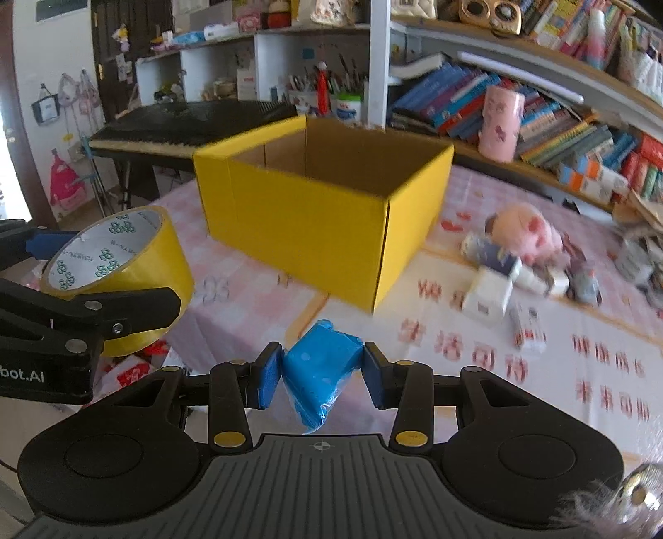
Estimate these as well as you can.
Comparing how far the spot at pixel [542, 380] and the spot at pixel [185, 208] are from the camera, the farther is the spot at pixel [185, 208].
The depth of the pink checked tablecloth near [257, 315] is 284 mm.
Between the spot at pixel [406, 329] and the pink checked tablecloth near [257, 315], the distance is 138 mm.
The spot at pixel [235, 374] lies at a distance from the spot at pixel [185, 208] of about 426 mm.
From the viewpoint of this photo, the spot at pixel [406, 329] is 272 mm away.
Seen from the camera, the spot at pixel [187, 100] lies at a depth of 985 mm.
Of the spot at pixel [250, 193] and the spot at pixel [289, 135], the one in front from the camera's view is the spot at pixel [250, 193].
